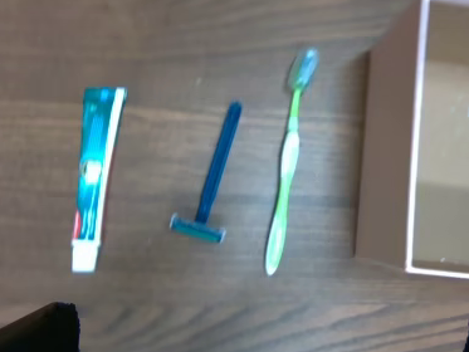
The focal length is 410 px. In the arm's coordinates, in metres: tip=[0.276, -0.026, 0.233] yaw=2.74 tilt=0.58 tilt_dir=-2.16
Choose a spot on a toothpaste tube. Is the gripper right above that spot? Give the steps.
Toothpaste tube: at (106, 99)
Spot straight below the gripper: (232, 258)
Offset right in the picture: about -0.103 m
Offset up in the picture: about 0.126 m
Picture right, in the arm's axes = (cos(yaw), sin(yaw)) = (cos(2.74), sin(2.74)) = (-0.920, 0.391)
Picture up, in the arm's axes = (-sin(yaw), cos(yaw)) = (-0.391, -0.920)
Move = offset right * picture right + offset up * picture up = -0.103 * (-0.920, 0.391) + 0.126 * (-0.391, -0.920) = (0.045, -0.156) m
Goal = tip + move = (0.276, -0.026) + (0.045, -0.156) = (0.321, -0.182) m
Length of the move = sqrt(0.045^2 + (-0.156)^2) = 0.162 m
Lined up (within 0.02 m)? 0.162 >= 0.02, so no
